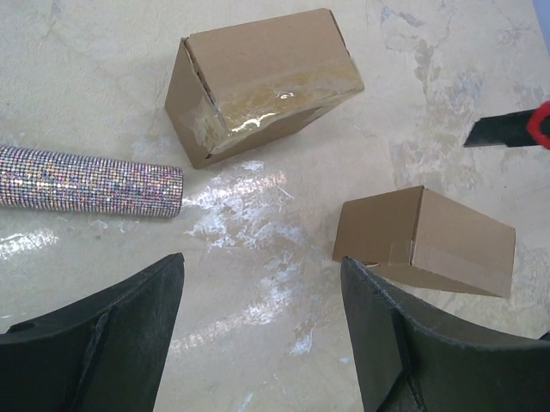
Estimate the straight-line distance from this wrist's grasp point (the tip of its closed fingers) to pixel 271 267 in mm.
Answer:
155

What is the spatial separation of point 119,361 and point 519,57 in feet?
2.08

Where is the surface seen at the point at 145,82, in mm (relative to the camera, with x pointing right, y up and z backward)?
(-112, 105, -277)

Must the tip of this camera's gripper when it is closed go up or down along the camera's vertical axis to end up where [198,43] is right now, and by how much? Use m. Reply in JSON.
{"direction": "up", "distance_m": 0.120}

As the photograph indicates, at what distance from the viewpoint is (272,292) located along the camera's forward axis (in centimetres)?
29.8

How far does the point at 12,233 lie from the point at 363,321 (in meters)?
0.24

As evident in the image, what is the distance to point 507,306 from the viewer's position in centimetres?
41.9

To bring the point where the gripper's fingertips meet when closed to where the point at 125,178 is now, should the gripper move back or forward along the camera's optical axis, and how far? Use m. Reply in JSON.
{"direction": "forward", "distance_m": 0.079}

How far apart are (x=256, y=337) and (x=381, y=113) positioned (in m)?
0.27

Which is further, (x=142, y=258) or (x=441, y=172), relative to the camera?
(x=441, y=172)

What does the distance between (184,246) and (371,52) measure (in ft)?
0.98

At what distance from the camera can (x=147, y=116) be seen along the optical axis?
0.27 m

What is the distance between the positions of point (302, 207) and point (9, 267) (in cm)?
23.1

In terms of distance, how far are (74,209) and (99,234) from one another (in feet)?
0.11

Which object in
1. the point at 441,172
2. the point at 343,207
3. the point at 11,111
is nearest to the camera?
the point at 11,111

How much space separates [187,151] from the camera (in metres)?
0.28

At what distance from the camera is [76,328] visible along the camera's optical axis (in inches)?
2.78

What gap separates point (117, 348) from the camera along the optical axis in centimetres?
8.6

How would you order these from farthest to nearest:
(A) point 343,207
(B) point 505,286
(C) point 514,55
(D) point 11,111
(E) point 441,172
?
(C) point 514,55, (E) point 441,172, (A) point 343,207, (B) point 505,286, (D) point 11,111

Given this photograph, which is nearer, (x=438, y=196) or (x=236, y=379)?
(x=438, y=196)

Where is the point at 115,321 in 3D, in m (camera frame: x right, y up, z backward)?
(-0.042, -0.029, -0.085)

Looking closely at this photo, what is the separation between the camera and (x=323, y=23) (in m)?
0.23

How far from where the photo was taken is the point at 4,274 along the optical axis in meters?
0.22

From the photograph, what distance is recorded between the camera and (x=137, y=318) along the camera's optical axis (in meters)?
0.10

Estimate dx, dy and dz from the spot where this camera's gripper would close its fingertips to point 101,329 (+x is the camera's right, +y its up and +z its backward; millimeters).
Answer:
(-34, -4, 70)

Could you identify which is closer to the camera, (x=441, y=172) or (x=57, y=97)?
(x=57, y=97)

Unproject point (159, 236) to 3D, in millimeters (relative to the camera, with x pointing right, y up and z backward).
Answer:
(-96, -22, -266)
